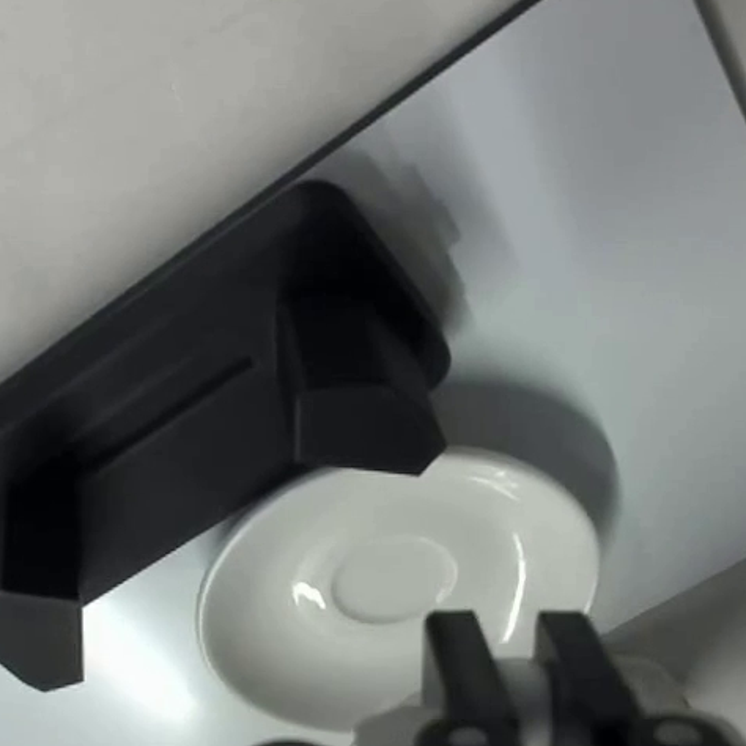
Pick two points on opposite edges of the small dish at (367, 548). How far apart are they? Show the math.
Actual size ~ 11.6 cm
Edges: (204, 656), (572, 497)
Size in pixels = sqrt((572 - 204)**2 + (656 - 497)**2) = 401 px
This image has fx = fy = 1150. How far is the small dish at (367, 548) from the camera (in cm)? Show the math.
Distance = focal length * actual size / size in pixels = 1150 * 11.6 / 401 = 33.3 cm
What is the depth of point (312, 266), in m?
0.258
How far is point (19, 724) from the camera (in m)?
0.382
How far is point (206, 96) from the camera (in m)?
0.249
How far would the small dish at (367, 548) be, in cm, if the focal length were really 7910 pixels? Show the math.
Distance = focal length * actual size / size in pixels = 7910 * 11.6 / 401 = 228.8 cm
